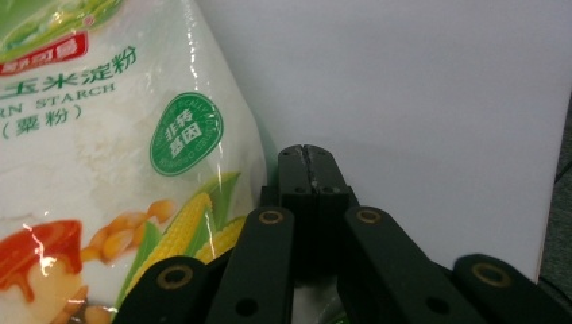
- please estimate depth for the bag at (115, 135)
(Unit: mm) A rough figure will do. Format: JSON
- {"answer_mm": 132}
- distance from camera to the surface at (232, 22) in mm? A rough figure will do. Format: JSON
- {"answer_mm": 160}
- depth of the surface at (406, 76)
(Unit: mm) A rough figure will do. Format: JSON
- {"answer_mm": 138}
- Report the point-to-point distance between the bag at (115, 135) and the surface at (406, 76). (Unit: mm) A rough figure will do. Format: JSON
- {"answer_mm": 138}
